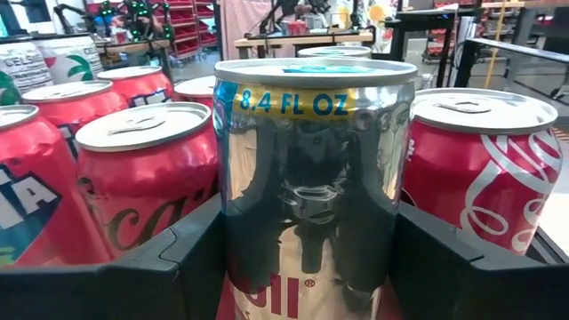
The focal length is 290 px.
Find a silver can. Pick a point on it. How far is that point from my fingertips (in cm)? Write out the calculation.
Where the fingertips would meet: at (310, 206), depth ≈ 10.9 cm
Silver can: at (313, 178), depth ≈ 6.5 cm
Ahead = object depth − fingertip depth = 6.5 − 10.9 = -4.4 cm
Right of the fingertips ≈ -0.4 cm
Down from the fingertips ≈ -1.4 cm
Straight-line distance = √(ahead² + right² + down²) = √((-4.4)² + (-0.4)² + (-1.4)²) = 4.6 cm
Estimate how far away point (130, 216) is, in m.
0.11
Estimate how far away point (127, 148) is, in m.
0.10
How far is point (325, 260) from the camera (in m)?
0.07
